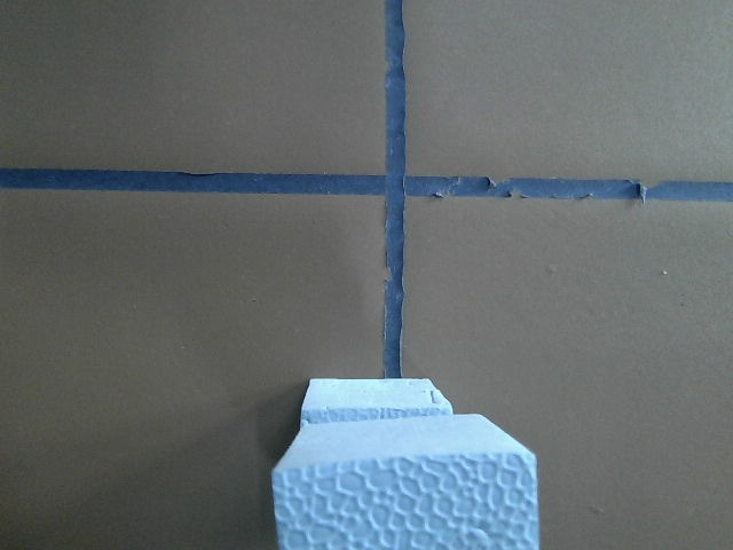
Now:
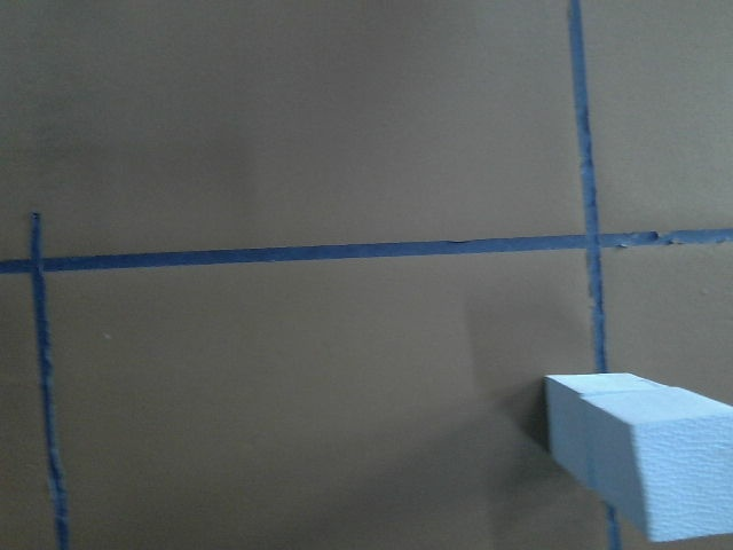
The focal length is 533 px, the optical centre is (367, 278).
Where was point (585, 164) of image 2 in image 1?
[394, 73]
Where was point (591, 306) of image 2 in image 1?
[387, 280]
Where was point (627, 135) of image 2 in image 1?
[454, 35]
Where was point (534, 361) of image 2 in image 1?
[297, 356]
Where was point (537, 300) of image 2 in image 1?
[309, 267]
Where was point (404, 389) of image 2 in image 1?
[104, 384]
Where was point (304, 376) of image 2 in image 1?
out of view
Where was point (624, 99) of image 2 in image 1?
out of view
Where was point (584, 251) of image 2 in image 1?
[382, 200]
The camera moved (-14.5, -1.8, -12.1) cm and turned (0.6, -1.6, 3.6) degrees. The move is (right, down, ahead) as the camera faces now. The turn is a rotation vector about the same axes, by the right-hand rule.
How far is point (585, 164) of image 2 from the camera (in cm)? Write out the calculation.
In image 1: (394, 73)
Lens distortion: small
Without the rotation = (394, 73) rotated by (-0.6, 1.6, -3.6) degrees = (396, 77)
Disparity in x = 396 - 585 = -189 px
Pixels from centre = 396 - 367 = 29 px
Depth = (focal length * move right - pixels from centre * move ahead) / disparity = (533 * (-14.5) - 29 * (-12.1)) / (-189) = (-7728.5 - (-350.9)) / (-189) = -7377.6 / (-189) = 39.0 cm
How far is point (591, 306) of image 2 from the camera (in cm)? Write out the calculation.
In image 1: (387, 280)
Lens distortion: small
Without the rotation = (387, 280) rotated by (-0.6, 1.6, -3.6) degrees = (402, 284)
Disparity in x = 402 - 591 = -189 px
Pixels from centre = 402 - 367 = 35 px
Depth = (focal length * move right - pixels from centre * move ahead) / disparity = (533 * (-14.5) - 35 * (-12.1)) / (-189) = (-7728.5 - (-423.5)) / (-189) = -7305 / (-189) = 38.7 cm
